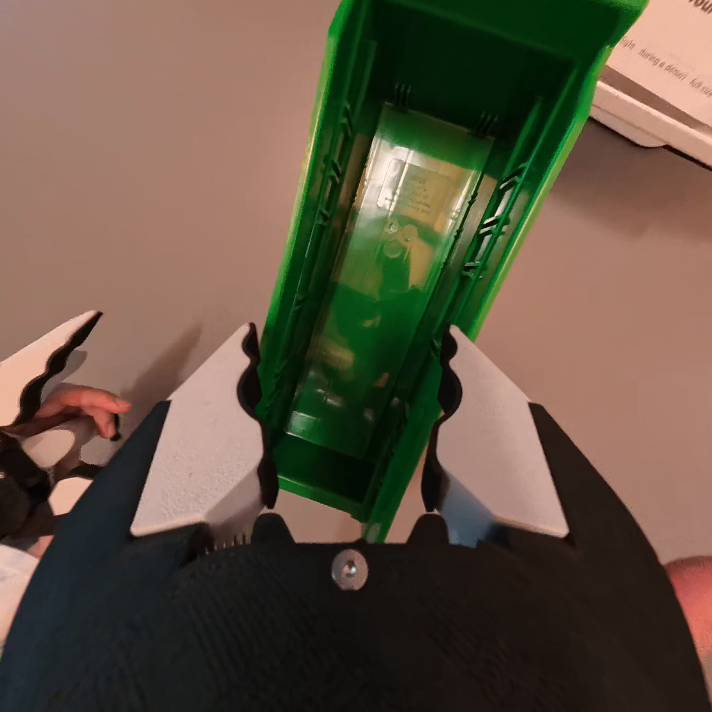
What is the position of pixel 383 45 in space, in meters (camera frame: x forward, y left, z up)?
(0.154, -0.013, 0.155)

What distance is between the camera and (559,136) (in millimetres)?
122

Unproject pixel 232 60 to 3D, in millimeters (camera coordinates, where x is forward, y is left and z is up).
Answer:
(272, 110, 262)

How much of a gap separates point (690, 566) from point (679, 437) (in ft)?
0.490

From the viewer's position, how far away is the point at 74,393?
244mm

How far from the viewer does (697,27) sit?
144 millimetres

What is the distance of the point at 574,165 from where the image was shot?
0.271 metres

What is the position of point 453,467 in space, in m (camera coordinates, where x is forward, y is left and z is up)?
(0.071, -0.021, -0.025)

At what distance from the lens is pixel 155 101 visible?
28.7 centimetres

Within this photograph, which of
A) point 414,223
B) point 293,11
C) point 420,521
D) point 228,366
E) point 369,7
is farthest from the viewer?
point 293,11

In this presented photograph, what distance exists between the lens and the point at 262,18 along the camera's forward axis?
26.2 cm

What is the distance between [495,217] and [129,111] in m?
0.357

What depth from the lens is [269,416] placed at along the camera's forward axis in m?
0.209

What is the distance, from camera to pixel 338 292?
9.07 inches

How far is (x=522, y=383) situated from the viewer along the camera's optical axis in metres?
0.330

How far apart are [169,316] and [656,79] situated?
42.0cm

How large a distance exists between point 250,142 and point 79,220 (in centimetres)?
20.8

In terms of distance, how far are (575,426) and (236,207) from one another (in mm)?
416

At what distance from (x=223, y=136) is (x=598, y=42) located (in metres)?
0.291

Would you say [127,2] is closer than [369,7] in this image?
No

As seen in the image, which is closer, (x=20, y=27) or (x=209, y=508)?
(x=209, y=508)

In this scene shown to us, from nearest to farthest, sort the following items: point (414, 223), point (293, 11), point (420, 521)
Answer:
1. point (420, 521)
2. point (414, 223)
3. point (293, 11)

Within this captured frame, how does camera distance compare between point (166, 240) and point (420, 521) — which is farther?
point (166, 240)
